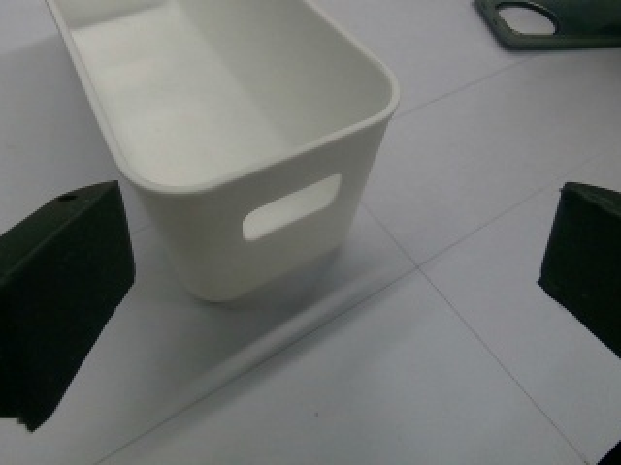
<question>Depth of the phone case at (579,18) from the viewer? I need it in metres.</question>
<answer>0.350 metres</answer>
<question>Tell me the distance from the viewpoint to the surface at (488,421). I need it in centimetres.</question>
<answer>17.7 centimetres</answer>
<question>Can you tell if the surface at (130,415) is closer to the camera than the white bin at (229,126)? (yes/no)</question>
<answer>Yes</answer>
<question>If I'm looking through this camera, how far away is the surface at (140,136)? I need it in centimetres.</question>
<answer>25.2 centimetres</answer>
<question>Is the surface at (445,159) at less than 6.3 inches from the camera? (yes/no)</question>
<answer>No</answer>
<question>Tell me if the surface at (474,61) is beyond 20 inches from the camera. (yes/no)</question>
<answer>No</answer>
